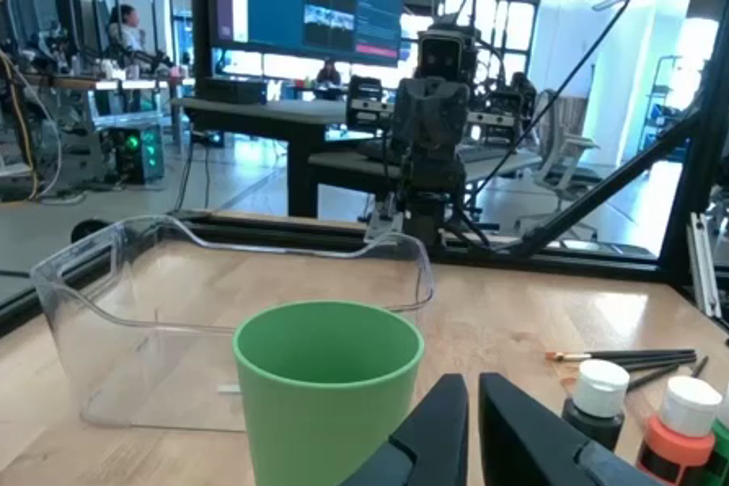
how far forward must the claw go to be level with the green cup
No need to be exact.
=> About 0.08 metres, forward only.
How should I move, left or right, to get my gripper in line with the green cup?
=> For the green cup, it's left.
